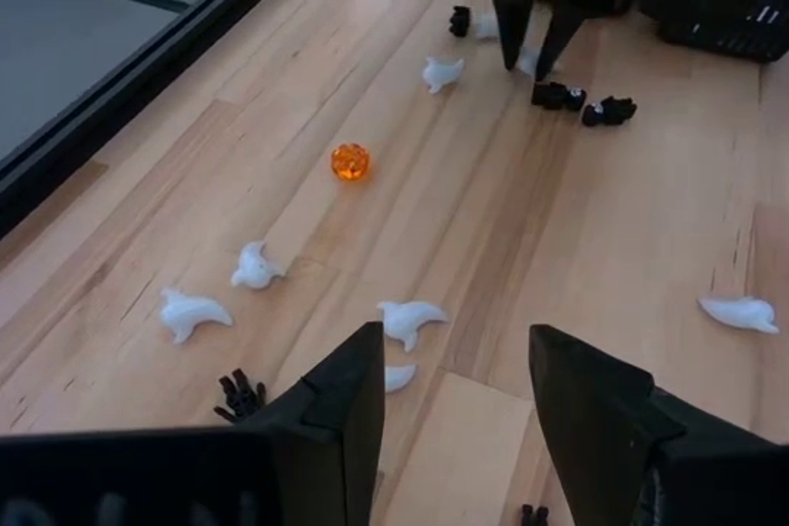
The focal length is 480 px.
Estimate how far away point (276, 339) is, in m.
0.227
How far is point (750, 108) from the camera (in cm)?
32.1
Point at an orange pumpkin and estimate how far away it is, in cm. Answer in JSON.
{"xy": [349, 161], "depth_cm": 27.8}
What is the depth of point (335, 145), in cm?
29.6
